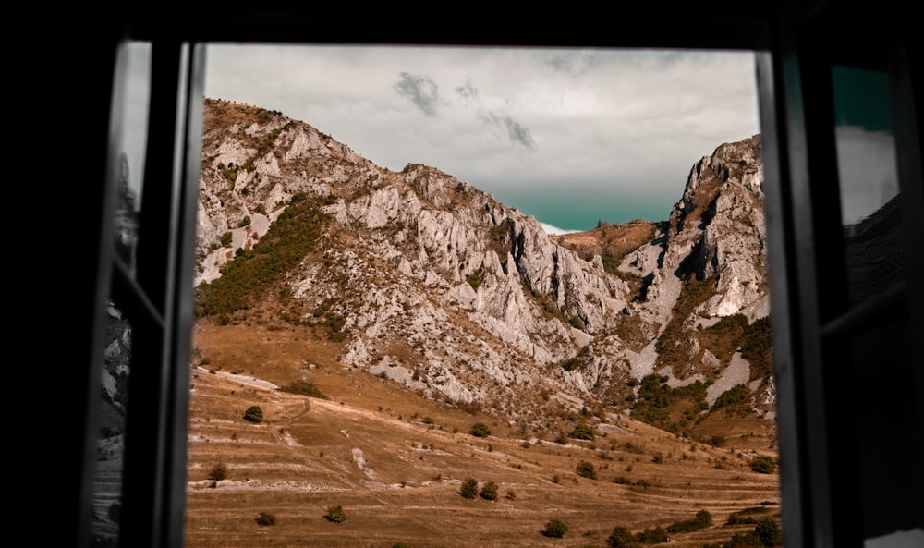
From end to end, how long is the window glass at (867, 180) in m? Number only.
Answer: 0.38
What depth does the camera see the window glass at (867, 180) at in m? Number only.
Answer: 1.70
